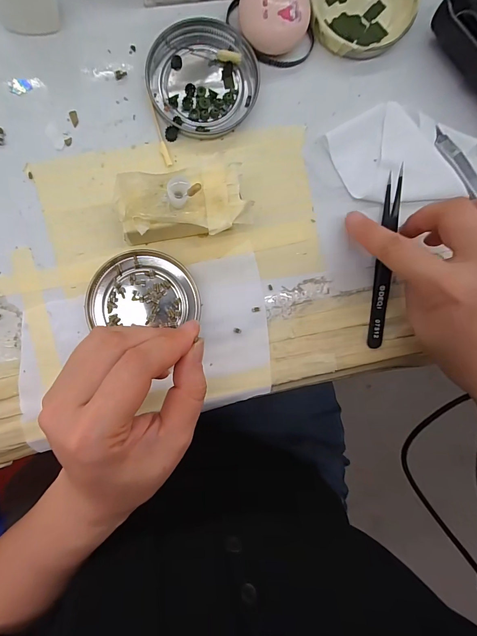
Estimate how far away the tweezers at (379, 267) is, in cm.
23.7
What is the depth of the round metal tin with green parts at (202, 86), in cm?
22.9
